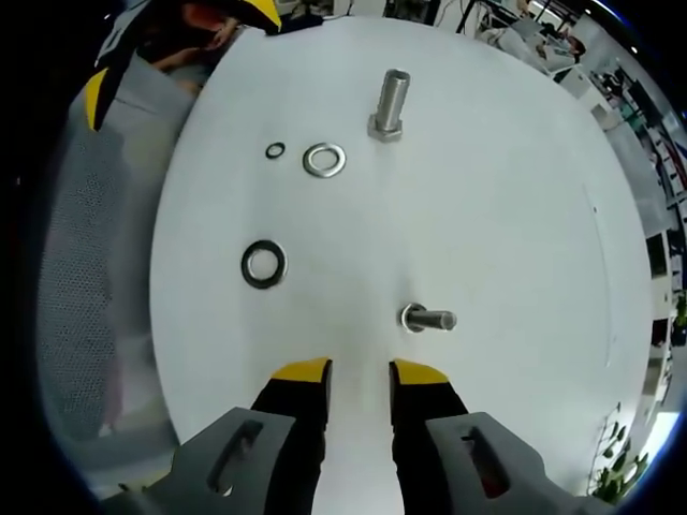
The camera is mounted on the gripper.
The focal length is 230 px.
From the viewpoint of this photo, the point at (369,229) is 16.4 centimetres away.
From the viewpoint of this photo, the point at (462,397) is 14.2 centimetres away.
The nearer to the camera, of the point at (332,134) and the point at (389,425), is the point at (389,425).
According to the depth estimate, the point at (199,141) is 17.5 centimetres from the camera.
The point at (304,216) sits 16.3 centimetres from the camera.
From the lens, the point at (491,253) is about 16.6 centimetres away.
